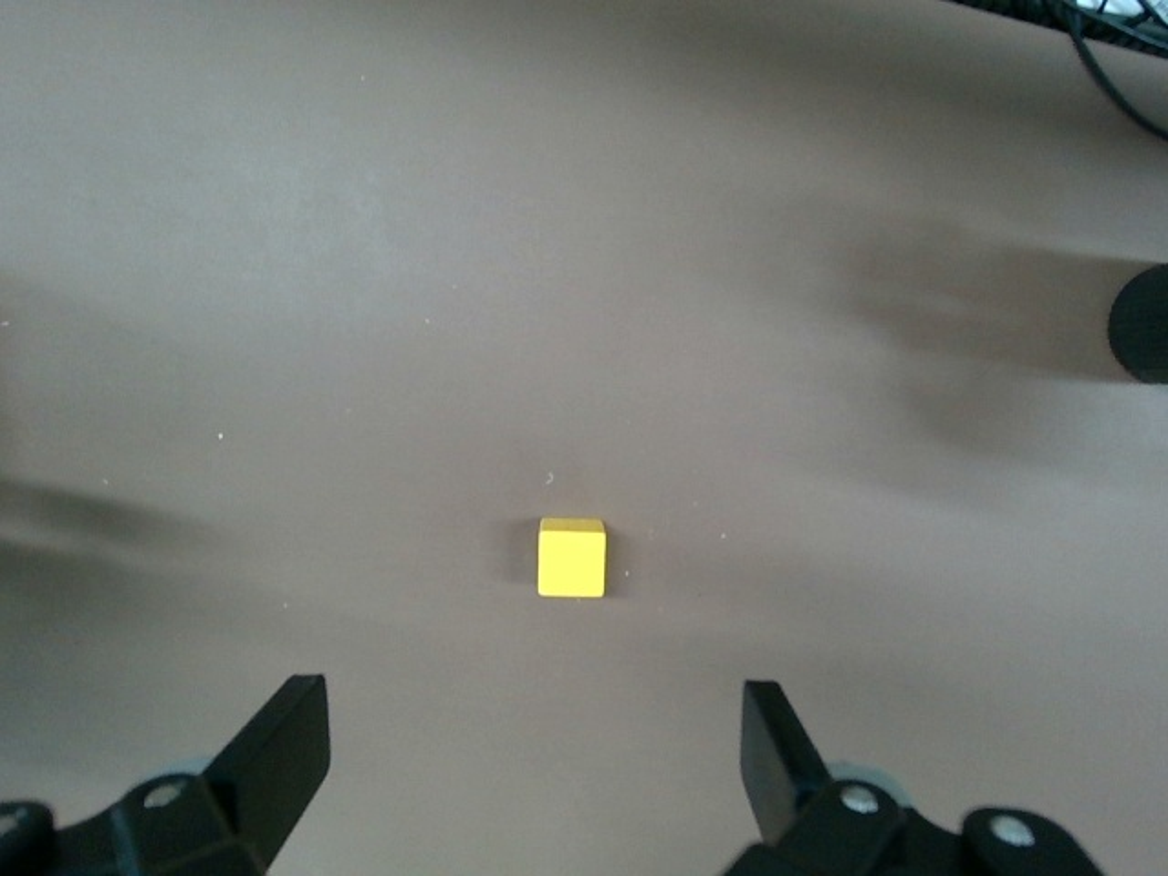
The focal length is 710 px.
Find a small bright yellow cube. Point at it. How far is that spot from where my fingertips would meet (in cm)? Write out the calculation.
Where the fingertips would meet: at (542, 698), depth ~ 16.4 cm
Small bright yellow cube: at (570, 542), depth ~ 52.5 cm
Forward = object depth - fingertip depth = 52.5 - 16.4 = 36.1 cm
Right of the fingertips ~ -0.3 cm
Down from the fingertips ~ 1.6 cm
Total distance = sqrt(forward**2 + right**2 + down**2) = sqrt(36.1**2 + (-0.3)**2 + 1.6**2) = 36.1 cm
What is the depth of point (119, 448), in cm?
56.9
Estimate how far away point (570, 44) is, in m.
0.54
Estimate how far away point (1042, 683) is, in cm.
58.9
